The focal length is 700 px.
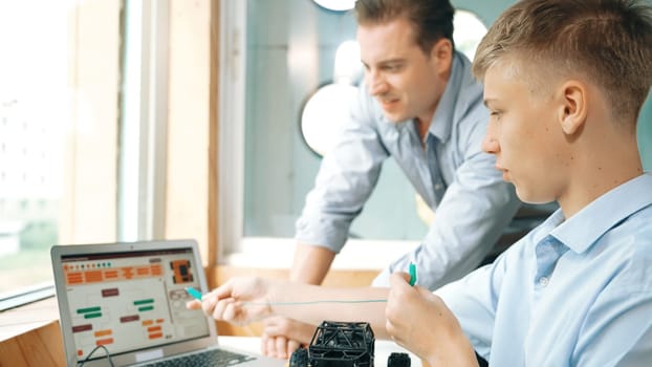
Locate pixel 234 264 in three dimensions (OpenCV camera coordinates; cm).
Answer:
(-29, 26, 224)

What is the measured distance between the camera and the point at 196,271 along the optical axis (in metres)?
1.41

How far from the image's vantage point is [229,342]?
5.01 ft

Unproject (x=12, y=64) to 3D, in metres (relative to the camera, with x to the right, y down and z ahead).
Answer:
(-0.65, -0.25, 1.46)

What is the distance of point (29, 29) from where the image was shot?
1.53 m

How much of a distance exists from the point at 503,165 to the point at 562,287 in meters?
0.18

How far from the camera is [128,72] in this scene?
79.4 inches

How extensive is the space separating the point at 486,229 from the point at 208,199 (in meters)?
0.99

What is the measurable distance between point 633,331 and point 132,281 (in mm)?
854

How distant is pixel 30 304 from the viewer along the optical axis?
144 centimetres

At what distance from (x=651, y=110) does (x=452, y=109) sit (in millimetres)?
737

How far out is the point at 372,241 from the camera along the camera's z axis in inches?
88.9

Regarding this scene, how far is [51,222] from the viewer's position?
1657mm

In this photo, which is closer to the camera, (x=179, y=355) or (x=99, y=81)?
(x=179, y=355)

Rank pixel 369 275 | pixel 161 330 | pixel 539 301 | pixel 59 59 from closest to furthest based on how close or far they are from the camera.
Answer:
pixel 539 301, pixel 161 330, pixel 59 59, pixel 369 275

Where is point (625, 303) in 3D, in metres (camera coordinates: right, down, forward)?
(0.35, 0.14, 0.81)

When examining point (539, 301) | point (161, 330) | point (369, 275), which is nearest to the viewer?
point (539, 301)

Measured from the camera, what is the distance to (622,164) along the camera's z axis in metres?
0.91

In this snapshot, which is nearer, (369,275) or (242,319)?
(242,319)

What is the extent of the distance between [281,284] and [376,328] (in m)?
0.22

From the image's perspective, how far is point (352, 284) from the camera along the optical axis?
2.11 m

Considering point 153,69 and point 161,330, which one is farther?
point 153,69

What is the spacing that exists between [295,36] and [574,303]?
162cm
